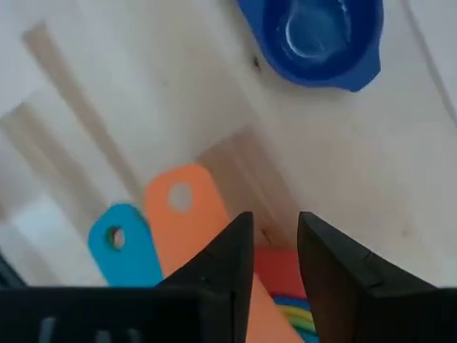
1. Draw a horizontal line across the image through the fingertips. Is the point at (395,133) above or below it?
Above
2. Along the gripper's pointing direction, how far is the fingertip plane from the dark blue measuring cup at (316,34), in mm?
62 mm
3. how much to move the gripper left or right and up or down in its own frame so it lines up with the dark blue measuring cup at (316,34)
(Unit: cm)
Right by 2.1 cm and up by 6.6 cm
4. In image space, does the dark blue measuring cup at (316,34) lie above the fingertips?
Yes
